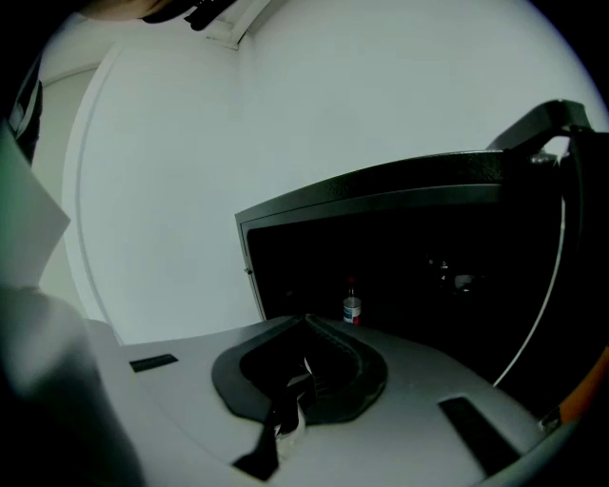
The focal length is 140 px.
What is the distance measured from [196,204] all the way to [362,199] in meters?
0.748

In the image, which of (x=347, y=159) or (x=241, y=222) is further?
(x=347, y=159)

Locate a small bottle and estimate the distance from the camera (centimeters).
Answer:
(352, 306), 42.4 centimeters

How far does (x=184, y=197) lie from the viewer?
1.757 ft

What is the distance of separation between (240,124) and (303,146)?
1.732ft

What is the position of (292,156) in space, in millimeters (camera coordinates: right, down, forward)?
(-52, -368, 547)

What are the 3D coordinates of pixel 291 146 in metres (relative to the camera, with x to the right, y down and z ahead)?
(-0.056, -0.409, 0.535)

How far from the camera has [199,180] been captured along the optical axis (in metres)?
0.573

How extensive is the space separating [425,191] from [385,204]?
0.028 metres

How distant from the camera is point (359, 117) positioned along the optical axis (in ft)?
1.112

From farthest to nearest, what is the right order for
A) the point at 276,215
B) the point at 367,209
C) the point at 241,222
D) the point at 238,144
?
the point at 238,144
the point at 241,222
the point at 276,215
the point at 367,209

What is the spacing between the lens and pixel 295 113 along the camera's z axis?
1.551 ft

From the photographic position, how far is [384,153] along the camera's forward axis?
33.3cm

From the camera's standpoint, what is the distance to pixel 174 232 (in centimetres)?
51.7

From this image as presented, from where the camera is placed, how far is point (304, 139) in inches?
19.11

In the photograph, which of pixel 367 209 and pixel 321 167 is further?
pixel 321 167

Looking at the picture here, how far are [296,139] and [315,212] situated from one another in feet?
1.806

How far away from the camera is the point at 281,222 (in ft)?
0.553
